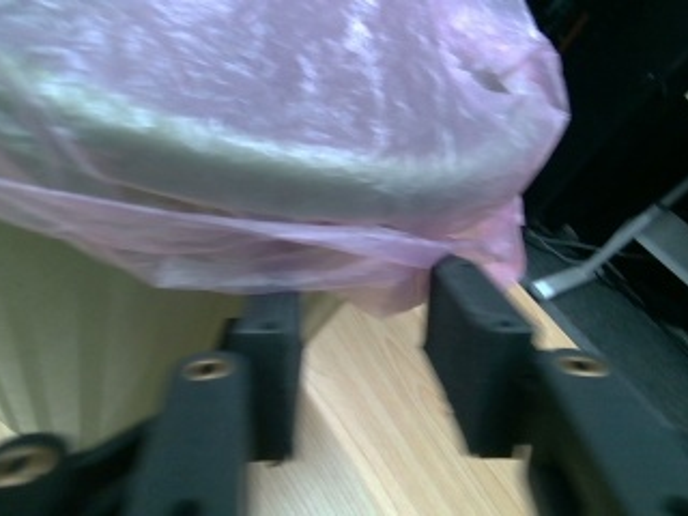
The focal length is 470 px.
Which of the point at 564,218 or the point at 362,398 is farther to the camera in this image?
the point at 564,218

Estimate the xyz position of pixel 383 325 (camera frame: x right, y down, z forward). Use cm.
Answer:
(2.8, 4.9, 33.7)

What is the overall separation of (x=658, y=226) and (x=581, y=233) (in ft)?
1.038

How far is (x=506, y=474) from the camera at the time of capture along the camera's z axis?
0.296m

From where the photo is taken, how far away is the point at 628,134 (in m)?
1.460

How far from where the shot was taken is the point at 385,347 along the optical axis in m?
0.325

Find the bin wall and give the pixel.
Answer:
(33,312)

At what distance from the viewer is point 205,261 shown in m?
0.086

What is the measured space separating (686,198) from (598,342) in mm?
579

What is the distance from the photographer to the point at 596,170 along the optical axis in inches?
61.65

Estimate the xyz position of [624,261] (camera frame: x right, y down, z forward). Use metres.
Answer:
(1.110, 0.013, 1.890)

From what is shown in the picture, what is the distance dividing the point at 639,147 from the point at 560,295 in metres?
0.550

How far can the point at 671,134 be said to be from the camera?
1.556m

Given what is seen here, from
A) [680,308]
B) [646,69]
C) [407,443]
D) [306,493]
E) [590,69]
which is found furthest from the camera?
[680,308]

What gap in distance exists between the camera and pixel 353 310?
0.334 meters

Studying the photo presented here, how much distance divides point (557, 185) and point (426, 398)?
146.0cm

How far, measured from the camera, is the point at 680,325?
182.9 centimetres

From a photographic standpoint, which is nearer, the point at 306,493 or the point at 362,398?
the point at 306,493
